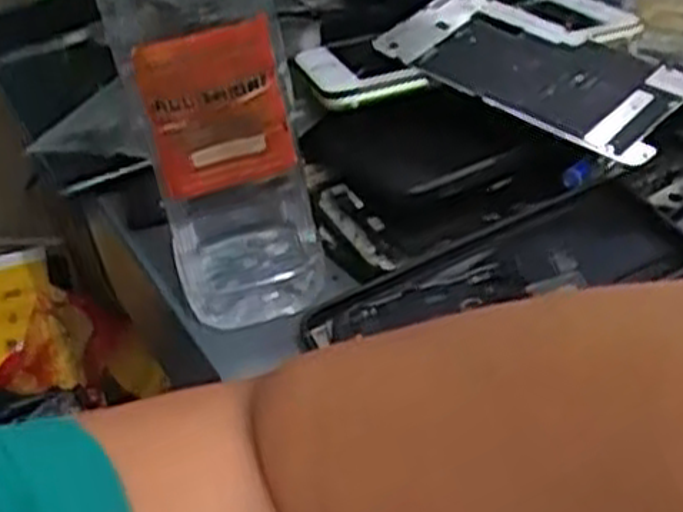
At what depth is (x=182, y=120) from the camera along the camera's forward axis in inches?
13.86

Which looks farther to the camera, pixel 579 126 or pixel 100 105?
pixel 100 105

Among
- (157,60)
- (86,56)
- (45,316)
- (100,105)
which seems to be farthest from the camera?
(45,316)

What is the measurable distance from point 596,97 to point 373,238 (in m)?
0.11

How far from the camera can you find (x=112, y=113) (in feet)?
1.64

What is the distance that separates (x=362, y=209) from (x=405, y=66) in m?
0.07

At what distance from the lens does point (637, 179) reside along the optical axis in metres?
0.43

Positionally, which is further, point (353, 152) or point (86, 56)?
point (86, 56)

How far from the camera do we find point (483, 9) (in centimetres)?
46.6

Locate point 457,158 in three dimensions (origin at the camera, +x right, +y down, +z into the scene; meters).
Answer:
(0.049, -0.041, 0.423)

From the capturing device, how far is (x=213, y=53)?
0.34 m

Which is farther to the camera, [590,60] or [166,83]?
[590,60]

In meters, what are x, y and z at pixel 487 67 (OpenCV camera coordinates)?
(0.064, -0.082, 0.443)

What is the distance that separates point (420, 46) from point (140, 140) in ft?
0.44

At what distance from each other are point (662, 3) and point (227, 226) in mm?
260

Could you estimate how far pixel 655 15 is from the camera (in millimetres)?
513

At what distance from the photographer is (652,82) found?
422 mm

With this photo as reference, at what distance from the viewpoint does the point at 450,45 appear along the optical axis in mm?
459

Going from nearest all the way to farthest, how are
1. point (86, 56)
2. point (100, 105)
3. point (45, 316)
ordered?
point (100, 105)
point (86, 56)
point (45, 316)

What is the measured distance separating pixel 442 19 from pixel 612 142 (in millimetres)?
108

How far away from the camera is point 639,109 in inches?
16.27

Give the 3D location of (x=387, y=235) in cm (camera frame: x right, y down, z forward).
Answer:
(1.9, -0.9, 41.6)

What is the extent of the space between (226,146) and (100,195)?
17.2 centimetres
